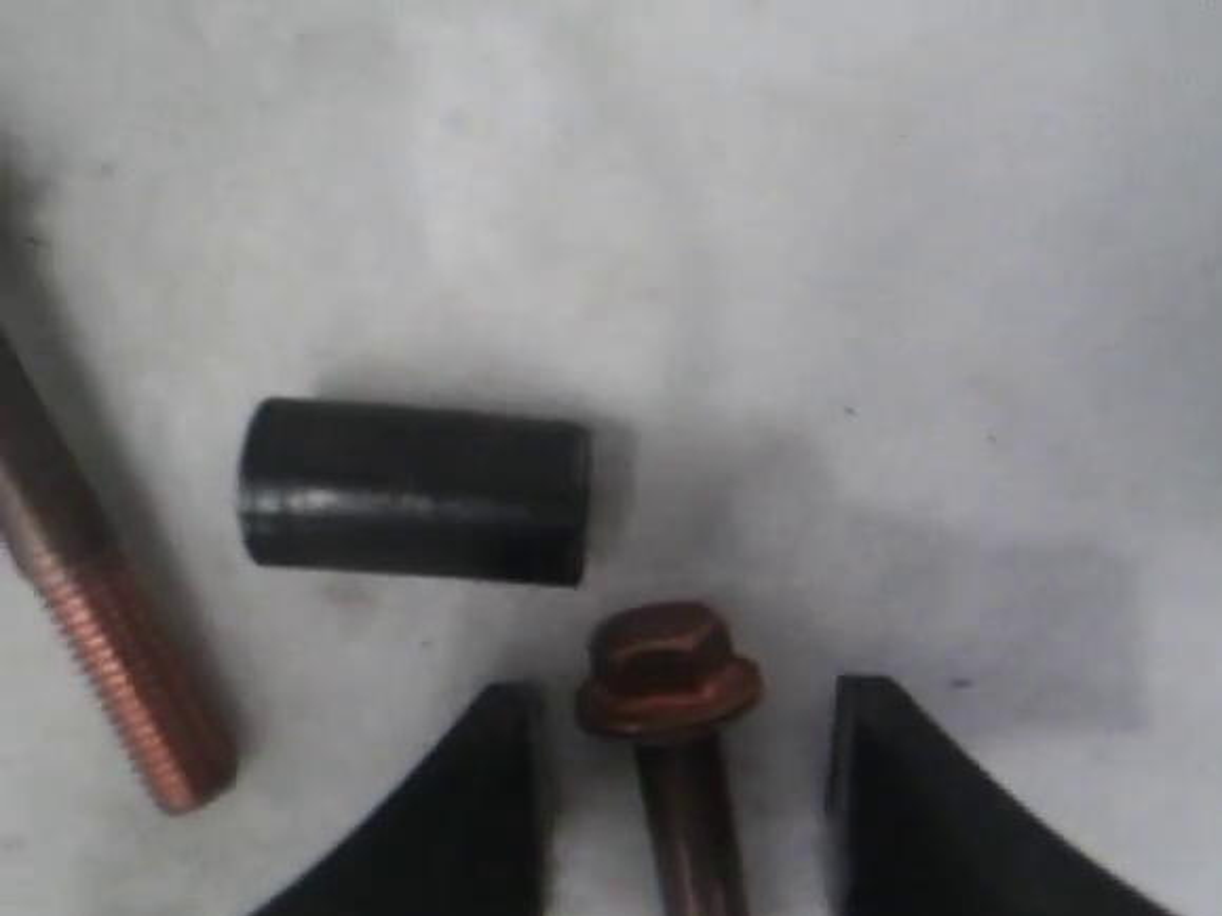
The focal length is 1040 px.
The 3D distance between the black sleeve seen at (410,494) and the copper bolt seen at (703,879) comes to 2 inches.
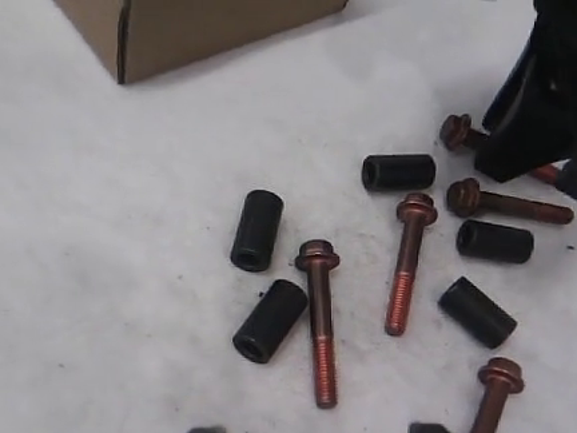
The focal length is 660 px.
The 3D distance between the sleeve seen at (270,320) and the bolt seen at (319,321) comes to 1 inch.
